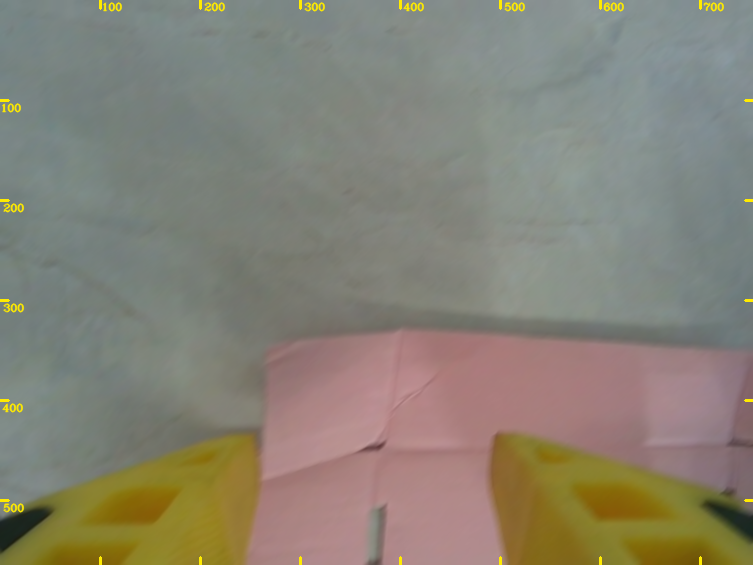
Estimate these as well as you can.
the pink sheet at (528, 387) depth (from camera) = 0.161m
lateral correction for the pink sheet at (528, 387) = right
